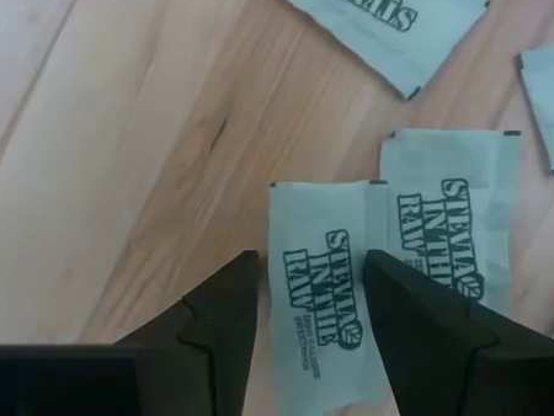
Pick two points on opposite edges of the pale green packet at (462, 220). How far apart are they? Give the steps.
Actual size ≈ 3.3 cm
Endpoints: (389, 216), (510, 223)
Size in pixels = √((510 − 389)² + (223 − 216)²) = 121 px
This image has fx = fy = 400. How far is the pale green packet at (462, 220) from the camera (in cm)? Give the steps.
Distance from the camera = focal length × actual size / size in pixels = 400 × 3.3 / 121 = 10.9 cm
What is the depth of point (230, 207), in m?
0.112
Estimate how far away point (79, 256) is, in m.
0.114
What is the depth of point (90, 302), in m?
0.115
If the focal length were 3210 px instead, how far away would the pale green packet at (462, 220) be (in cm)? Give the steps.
Distance from the camera = focal length × actual size / size in pixels = 3210 × 3.3 / 121 = 87.5 cm
